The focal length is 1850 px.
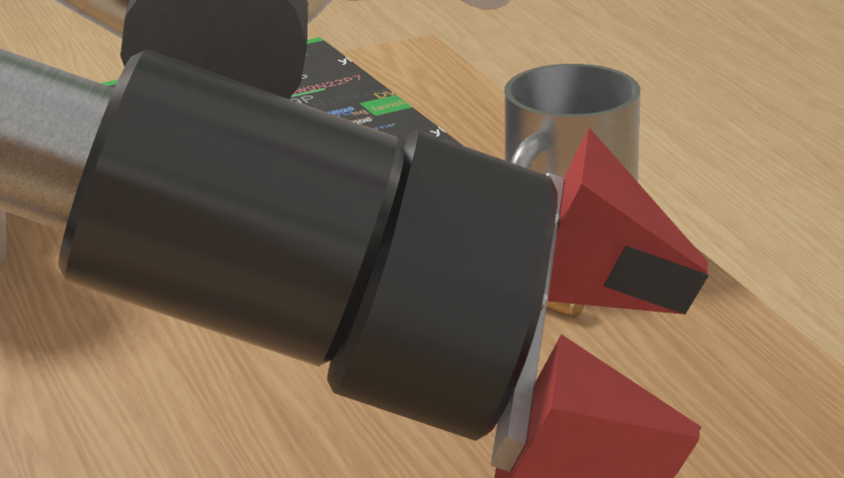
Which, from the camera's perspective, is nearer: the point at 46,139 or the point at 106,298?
the point at 46,139

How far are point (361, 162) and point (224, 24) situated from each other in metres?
0.084

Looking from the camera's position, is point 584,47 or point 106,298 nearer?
point 106,298

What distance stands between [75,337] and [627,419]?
0.451 metres

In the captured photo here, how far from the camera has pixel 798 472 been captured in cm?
75.6

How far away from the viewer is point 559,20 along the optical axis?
3.337 meters

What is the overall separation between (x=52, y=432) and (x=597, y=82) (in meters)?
0.338

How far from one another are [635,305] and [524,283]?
78 millimetres

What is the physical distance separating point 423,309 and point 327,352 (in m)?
0.034

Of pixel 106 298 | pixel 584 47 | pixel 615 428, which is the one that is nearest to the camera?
pixel 615 428

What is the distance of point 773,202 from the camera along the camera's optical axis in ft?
8.740

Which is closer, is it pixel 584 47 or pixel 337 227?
pixel 337 227

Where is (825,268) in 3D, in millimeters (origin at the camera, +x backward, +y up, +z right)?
(-2485, -40, 543)

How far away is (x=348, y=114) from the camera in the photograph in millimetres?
1063

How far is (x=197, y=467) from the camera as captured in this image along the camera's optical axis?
77.2 centimetres

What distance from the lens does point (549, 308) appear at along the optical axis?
0.876 m

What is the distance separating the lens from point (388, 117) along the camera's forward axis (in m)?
1.058

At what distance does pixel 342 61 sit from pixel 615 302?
0.605m

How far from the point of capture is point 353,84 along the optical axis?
110.2cm

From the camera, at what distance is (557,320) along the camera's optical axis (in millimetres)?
872

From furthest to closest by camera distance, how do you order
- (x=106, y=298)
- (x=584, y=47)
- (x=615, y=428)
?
(x=584, y=47) > (x=106, y=298) > (x=615, y=428)

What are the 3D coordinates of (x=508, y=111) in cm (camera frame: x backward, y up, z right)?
(-92.1, 6.4, 4.3)

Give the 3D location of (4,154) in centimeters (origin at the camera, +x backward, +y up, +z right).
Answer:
(-48.5, 2.2, -11.0)
